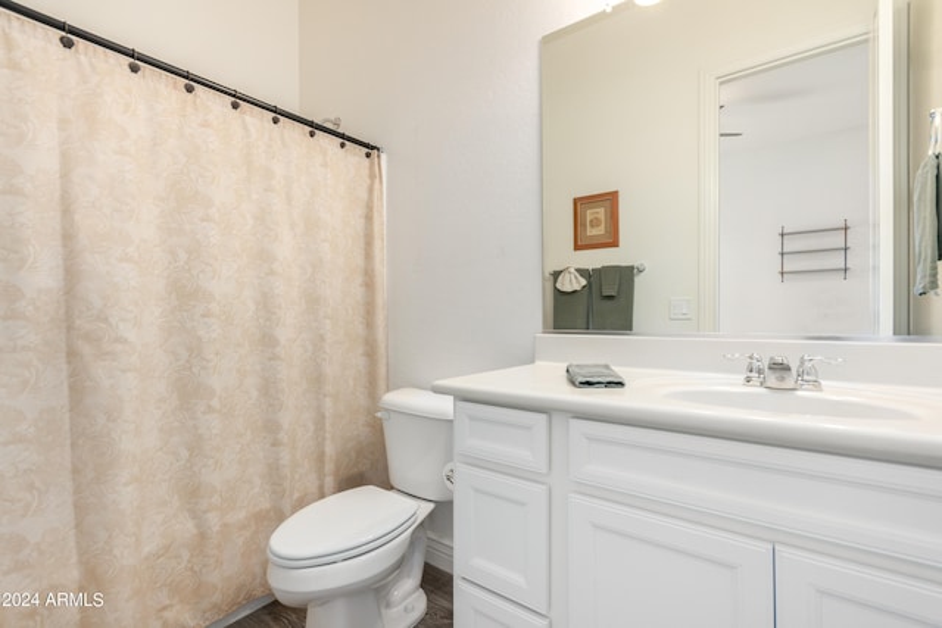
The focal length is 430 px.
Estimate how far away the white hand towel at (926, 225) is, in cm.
94.5
